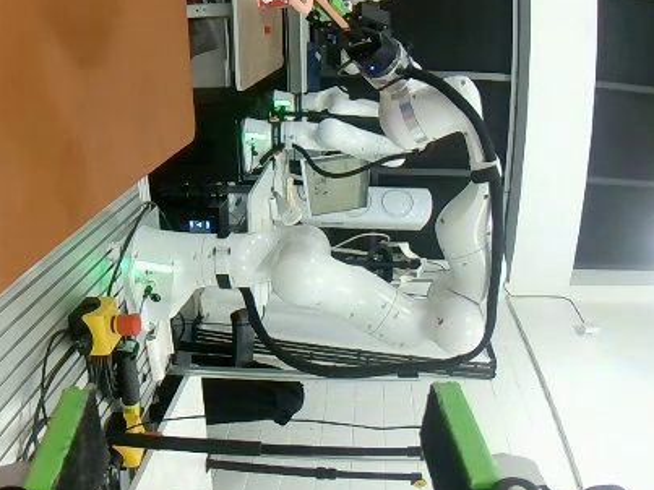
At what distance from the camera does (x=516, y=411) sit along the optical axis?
11.453 ft

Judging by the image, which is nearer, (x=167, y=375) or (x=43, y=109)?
(x=43, y=109)

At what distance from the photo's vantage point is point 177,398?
4.284ft

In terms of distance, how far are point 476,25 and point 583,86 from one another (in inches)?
36.46

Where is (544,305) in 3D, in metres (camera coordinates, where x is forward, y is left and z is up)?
(4.548, -1.769, -0.491)

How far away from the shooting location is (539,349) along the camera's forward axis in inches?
159.60

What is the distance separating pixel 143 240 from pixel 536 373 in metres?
3.371

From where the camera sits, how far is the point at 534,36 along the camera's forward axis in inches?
153.76

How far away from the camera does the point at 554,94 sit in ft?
13.320

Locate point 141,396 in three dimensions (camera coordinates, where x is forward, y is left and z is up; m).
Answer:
(1.161, 0.381, -0.320)

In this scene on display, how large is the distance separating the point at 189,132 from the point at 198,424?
29.99 inches

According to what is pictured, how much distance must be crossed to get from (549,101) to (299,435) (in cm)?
292.7

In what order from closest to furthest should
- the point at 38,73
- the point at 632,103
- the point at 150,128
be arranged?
the point at 38,73
the point at 150,128
the point at 632,103

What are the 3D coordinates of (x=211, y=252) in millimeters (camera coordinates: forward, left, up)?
(1144, 226, -15)

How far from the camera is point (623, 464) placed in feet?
9.759

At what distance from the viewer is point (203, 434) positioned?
4.975ft

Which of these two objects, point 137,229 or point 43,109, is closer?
point 43,109

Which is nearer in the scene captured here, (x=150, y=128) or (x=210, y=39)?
(x=150, y=128)

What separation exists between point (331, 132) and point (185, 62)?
111.8 cm

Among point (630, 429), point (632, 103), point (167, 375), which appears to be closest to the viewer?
point (167, 375)

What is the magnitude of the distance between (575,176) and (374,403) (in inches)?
92.43

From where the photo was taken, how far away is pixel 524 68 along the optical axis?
4.042m

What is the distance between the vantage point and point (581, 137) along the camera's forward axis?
4.180 meters
